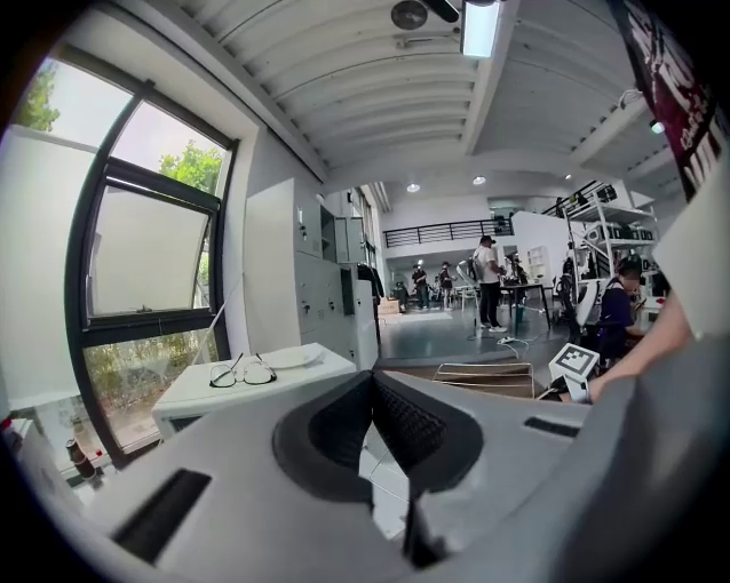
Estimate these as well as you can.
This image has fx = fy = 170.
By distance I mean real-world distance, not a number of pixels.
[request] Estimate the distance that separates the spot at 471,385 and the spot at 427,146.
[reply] About 269 centimeters.
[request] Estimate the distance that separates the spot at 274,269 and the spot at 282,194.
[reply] About 44 centimeters.
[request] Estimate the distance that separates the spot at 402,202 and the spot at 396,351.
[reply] About 449 centimeters.
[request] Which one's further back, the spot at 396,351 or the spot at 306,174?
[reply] The spot at 396,351.
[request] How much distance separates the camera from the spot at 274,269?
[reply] About 88 centimeters.
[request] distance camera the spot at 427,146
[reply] About 167 centimeters.
